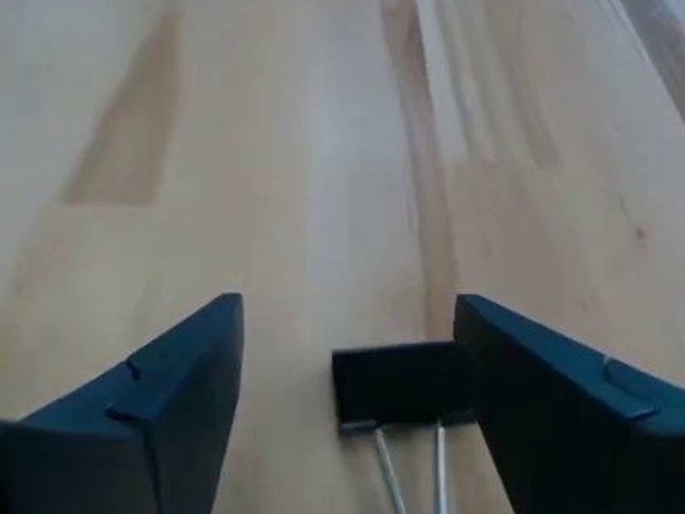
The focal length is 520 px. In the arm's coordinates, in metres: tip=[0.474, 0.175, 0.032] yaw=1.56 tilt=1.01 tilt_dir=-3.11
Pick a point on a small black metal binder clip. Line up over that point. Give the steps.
Small black metal binder clip: at (401, 386)
Going straight down, the gripper lands at: (356, 352)
Gap right in the image ~ 0.010 m
Gap up in the image ~ -0.007 m
Image right, in the arm's axes = (cos(yaw), sin(yaw)) = (cos(1.56), sin(1.56)) = (0.011, 1.000)
Image up, in the arm's axes = (-sin(yaw), cos(yaw)) = (-1.000, 0.011)
Move = gap right * image right + gap up * image up = 0.010 * (0.011, 1.000) + (-0.007) * (-1.000, 0.011) = (0.007, 0.010) m
New position = tip + move = (0.474, 0.175) + (0.007, 0.010) = (0.481, 0.185) m
Length of the move = sqrt(0.007**2 + 0.010**2) = 0.012 m
Already lined up (within 0.02 m)? 0.012 < 0.02, so yes
